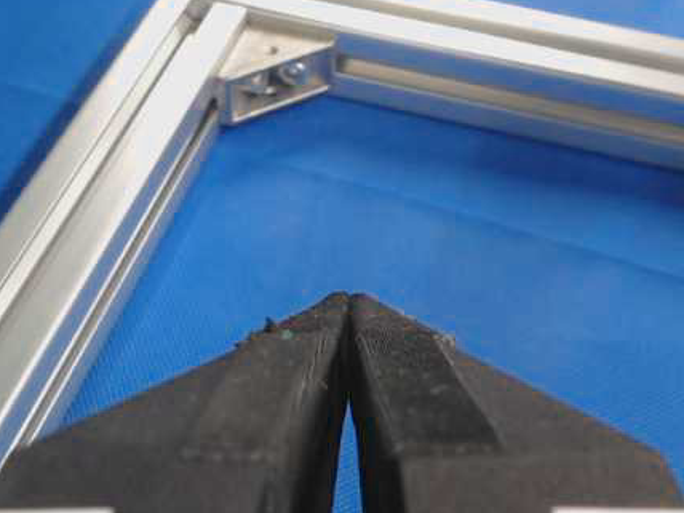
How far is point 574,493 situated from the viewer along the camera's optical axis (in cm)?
7.1

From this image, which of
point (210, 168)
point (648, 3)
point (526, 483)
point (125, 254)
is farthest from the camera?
point (648, 3)

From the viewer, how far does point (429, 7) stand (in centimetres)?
33.6

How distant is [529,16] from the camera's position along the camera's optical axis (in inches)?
13.03

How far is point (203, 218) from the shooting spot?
0.307 m

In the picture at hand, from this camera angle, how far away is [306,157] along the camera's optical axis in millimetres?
327

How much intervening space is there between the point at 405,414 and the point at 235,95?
9.77 inches

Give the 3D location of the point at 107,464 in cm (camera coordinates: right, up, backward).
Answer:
(-1.7, -1.5, -7.5)

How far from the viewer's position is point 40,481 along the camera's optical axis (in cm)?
7.3

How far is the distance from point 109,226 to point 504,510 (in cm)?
21.3

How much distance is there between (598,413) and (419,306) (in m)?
0.057

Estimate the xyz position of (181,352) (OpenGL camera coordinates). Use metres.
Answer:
(-0.043, -0.026, -0.274)

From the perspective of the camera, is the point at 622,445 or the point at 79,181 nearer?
the point at 622,445

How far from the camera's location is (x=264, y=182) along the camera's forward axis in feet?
1.042

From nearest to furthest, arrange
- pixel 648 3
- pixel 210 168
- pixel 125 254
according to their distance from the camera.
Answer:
pixel 125 254
pixel 210 168
pixel 648 3

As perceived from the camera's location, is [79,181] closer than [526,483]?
No

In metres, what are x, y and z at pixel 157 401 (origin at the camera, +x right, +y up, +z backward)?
(-0.017, -0.013, -0.092)

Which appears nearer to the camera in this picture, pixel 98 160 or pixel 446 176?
pixel 98 160

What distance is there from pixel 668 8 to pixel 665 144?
0.093m

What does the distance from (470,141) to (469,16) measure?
40mm

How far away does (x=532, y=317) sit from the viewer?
28.7 centimetres

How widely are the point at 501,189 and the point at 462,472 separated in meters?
0.253

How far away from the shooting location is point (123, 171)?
28.4cm
